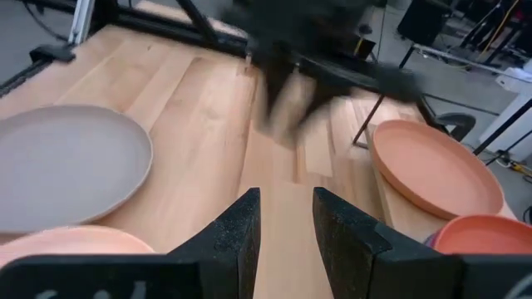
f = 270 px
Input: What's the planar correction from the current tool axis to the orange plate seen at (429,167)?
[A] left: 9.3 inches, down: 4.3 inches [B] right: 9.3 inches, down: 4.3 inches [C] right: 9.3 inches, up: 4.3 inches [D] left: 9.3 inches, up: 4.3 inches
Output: B
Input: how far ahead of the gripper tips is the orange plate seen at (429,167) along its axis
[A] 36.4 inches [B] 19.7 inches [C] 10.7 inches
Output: C
